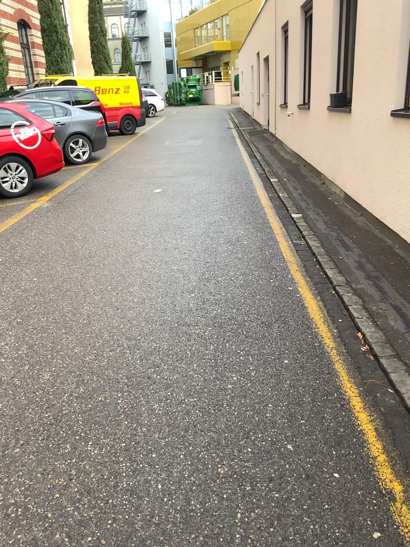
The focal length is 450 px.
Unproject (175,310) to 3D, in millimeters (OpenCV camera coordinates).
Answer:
(-215, 313, 3357)

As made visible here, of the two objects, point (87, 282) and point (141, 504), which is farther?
point (87, 282)

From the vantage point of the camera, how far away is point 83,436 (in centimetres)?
215

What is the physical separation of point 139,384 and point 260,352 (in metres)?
0.78

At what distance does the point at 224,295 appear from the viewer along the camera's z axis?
11.7 ft

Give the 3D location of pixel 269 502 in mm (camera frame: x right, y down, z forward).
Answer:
(256, 926, 1791)

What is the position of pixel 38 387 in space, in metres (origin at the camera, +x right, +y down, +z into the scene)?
(-0.92, 0.66, 2.52)

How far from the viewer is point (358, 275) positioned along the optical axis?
3715 millimetres

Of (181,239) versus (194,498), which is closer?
(194,498)

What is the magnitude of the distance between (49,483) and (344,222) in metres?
4.04

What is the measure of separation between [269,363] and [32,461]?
1.37 m

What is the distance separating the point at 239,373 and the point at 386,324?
41.9 inches

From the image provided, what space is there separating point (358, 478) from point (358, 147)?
3.83 metres

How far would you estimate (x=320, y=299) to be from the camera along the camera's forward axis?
3.47 m

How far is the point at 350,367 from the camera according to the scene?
262 centimetres

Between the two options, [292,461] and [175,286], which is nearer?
[292,461]

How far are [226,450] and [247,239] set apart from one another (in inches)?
115

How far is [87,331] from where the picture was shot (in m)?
3.08

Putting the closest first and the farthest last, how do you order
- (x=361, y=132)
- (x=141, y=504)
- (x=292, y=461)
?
(x=141, y=504) → (x=292, y=461) → (x=361, y=132)

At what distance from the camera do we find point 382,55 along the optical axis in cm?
416

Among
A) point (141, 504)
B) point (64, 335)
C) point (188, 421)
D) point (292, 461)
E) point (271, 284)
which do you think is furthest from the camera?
point (271, 284)

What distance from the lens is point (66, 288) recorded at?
3760mm

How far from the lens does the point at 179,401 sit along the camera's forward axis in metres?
2.38
